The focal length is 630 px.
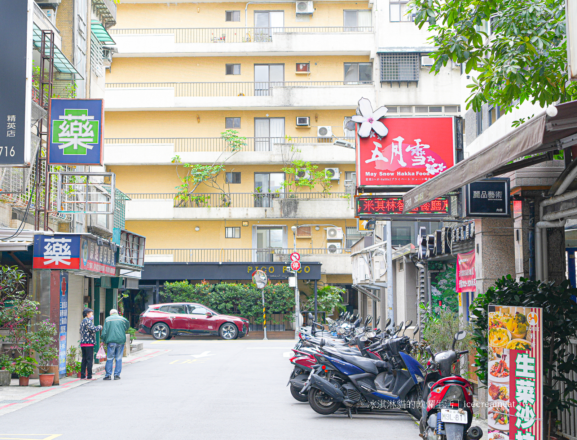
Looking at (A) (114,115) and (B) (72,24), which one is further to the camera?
(A) (114,115)

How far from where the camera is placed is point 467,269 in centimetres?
1153

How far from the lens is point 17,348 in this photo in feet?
42.4

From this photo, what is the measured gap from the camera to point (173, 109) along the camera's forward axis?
35.3 meters

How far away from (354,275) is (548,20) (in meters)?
19.6

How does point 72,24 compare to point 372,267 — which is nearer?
point 72,24

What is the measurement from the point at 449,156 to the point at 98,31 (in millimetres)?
12861

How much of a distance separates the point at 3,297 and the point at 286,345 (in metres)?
13.8

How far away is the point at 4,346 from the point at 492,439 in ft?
36.1

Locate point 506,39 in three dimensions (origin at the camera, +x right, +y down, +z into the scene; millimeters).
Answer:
(2852, -2365, 8188)

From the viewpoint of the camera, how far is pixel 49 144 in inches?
535

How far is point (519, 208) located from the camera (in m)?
7.79

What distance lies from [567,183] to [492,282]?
117 inches

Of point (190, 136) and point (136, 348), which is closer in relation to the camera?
point (136, 348)

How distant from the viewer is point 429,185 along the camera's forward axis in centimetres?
671

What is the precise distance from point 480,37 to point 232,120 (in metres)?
28.4

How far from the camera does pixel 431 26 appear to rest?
8.63 m

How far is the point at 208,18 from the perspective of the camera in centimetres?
3666

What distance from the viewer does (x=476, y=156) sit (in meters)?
5.51

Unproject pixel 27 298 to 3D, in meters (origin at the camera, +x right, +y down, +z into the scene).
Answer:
(-5.57, 1.69, 13.38)

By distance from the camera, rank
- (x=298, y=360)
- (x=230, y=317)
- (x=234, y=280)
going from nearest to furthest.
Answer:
(x=298, y=360)
(x=230, y=317)
(x=234, y=280)

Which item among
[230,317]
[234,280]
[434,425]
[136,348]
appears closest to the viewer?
[434,425]

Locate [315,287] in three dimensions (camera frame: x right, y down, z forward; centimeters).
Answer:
(136, 338, 3139)
